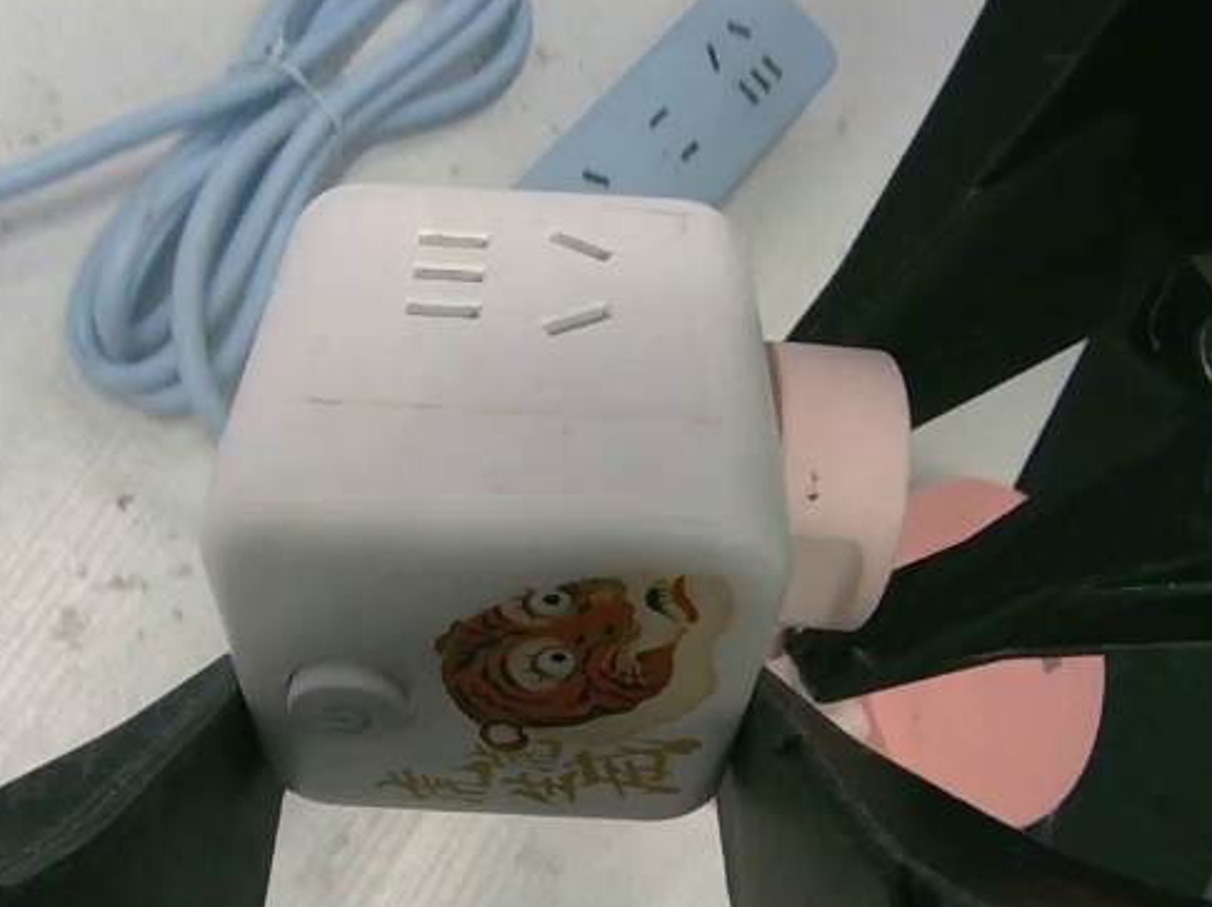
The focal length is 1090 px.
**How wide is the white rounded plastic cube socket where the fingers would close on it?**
~0.053 m.

